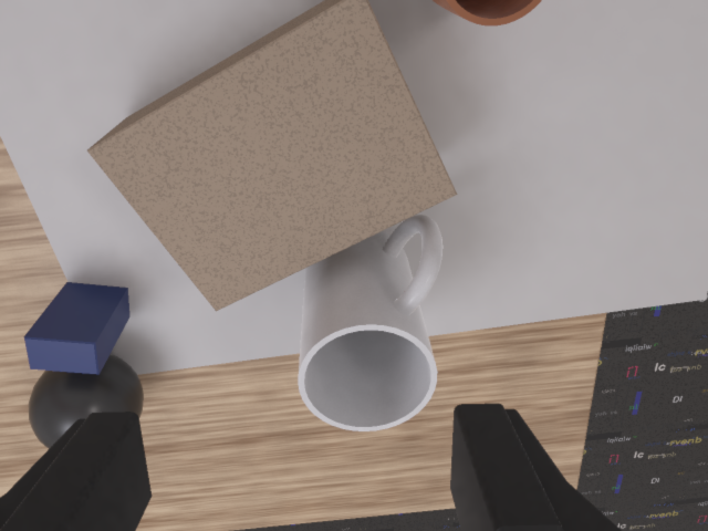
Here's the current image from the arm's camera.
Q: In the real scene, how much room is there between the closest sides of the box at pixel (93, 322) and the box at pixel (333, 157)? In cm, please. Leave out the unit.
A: 7
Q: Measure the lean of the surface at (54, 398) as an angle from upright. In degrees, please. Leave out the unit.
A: 40
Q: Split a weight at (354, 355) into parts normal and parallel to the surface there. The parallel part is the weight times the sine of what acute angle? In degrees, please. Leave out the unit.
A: 90
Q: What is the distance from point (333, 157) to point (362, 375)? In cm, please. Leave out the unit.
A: 13
